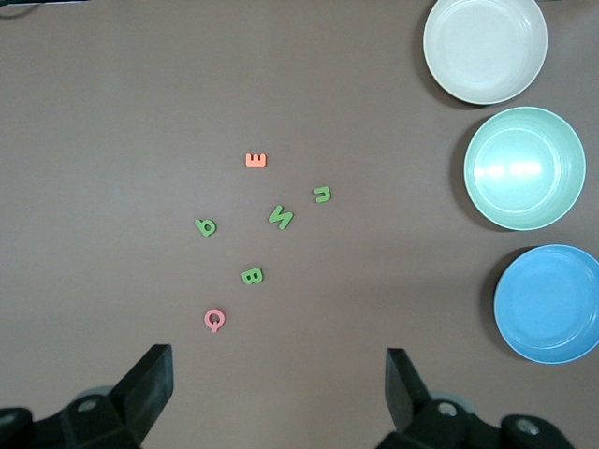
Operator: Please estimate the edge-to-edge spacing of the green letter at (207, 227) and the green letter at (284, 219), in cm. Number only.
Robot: 8.8
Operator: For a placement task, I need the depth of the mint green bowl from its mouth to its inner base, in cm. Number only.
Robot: 2.1
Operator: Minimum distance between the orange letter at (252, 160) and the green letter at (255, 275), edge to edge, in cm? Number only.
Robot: 16.6
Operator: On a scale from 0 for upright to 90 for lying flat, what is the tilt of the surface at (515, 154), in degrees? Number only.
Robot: 89
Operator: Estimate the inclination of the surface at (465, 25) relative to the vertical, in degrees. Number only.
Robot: 90
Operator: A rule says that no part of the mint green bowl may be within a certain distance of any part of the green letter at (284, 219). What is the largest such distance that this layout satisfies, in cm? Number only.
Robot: 28.1
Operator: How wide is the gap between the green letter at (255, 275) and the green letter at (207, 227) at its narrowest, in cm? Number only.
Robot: 8.3
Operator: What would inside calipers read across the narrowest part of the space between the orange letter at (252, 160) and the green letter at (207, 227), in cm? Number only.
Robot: 10.7
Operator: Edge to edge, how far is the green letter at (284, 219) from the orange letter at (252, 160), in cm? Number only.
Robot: 6.7
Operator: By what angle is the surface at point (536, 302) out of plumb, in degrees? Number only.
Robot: 89
